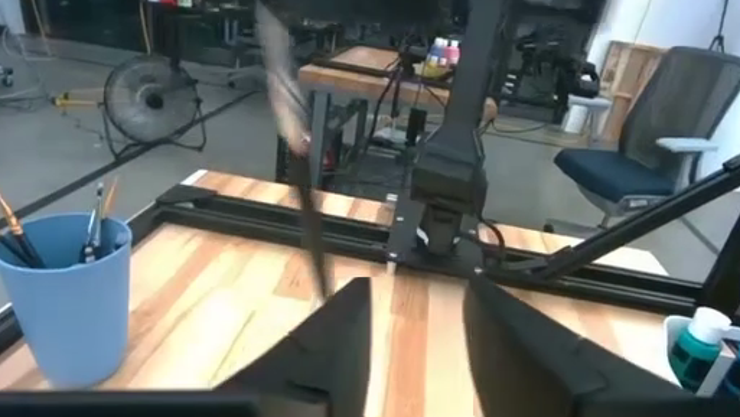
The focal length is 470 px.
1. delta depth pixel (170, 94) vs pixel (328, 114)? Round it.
1.2 m
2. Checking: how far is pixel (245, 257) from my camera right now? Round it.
0.6 m
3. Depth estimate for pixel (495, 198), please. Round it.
2.9 m
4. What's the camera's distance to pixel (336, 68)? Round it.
1.8 m
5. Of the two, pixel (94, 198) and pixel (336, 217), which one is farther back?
pixel (94, 198)
